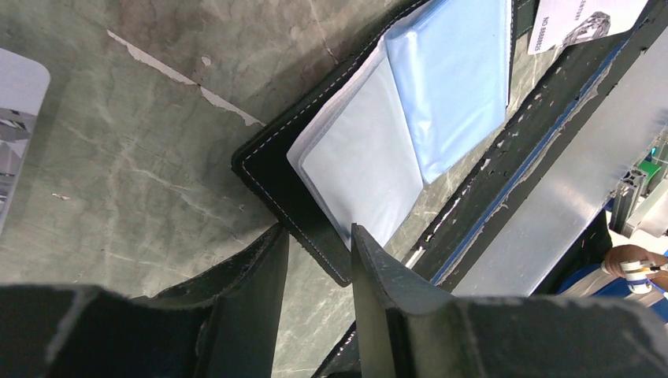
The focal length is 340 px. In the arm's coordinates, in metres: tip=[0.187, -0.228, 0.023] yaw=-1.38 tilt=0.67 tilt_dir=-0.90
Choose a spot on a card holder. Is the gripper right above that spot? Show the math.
Card holder: pixel (261, 165)
Spot straight below the gripper: (319, 230)
Gap right in the image ≈ -0.022 m
Gap up in the image ≈ 0.039 m
Image right, in the arm's axes = (cos(yaw), sin(yaw)) = (cos(-1.38), sin(-1.38)) = (0.190, -0.982)
Image up, in the arm's axes = (-sin(yaw), cos(yaw)) = (0.982, 0.190)
Move = gap right × image right + gap up × image up = -0.022 × (0.190, -0.982) + 0.039 × (0.982, 0.190) = (0.034, 0.029) m
Target = tip + move = (0.187, -0.228) + (0.034, 0.029) = (0.221, -0.199) m
Length of the move = √(0.034² + 0.029²) = 0.045 m
Lined up (within 0.02 m)? 0.045 ≥ 0.02, so no
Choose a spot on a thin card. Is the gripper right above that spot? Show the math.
Thin card: pixel (573, 21)
Spot straight below the gripper: (319, 230)
Gap right in the image ≈ 0.170 m
Gap up in the image ≈ 0.071 m
Image right, in the arm's axes = (cos(yaw), sin(yaw)) = (cos(-1.38), sin(-1.38)) = (0.190, -0.982)
Image up, in the arm's axes = (-sin(yaw), cos(yaw)) = (0.982, 0.190)
Move = gap right × image right + gap up × image up = 0.170 × (0.190, -0.982) + 0.071 × (0.982, 0.190) = (0.102, -0.153) m
Target = tip + move = (0.187, -0.228) + (0.102, -0.153) = (0.289, -0.381) m
Length of the move = √(0.102² + (-0.153)²) = 0.184 m
Lined up (within 0.02 m)? 0.184 ≥ 0.02, so no
